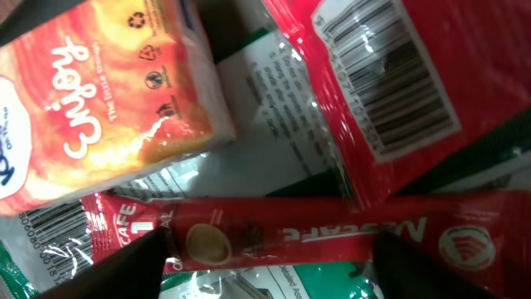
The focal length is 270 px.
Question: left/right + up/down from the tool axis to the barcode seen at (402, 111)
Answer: 1.4 inches to the right; 2.0 inches up

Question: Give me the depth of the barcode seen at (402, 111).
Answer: ~2.6 inches

